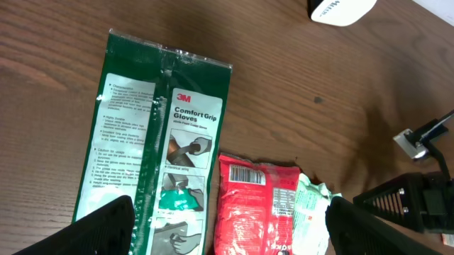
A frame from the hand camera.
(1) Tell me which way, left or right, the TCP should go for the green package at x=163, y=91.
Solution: left
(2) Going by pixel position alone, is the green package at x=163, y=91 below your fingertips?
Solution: no
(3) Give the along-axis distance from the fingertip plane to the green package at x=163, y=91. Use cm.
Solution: 17.4
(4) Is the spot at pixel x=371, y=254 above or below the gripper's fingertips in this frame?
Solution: below
